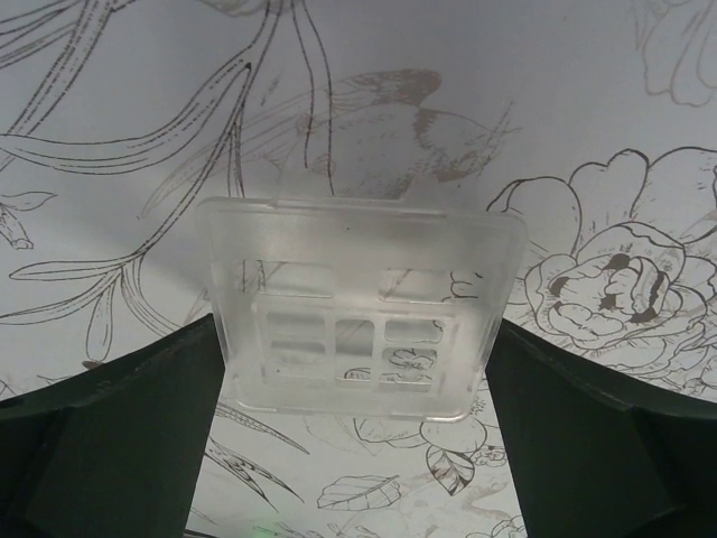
The flower-printed white table cover at (564, 114): still ahead of the fingertips after they advance 4cm in the direction they face? Return a boolean.

False

Identify whether the flower-printed white table cover at (564, 114) is left or right of the gripper in the image.

right

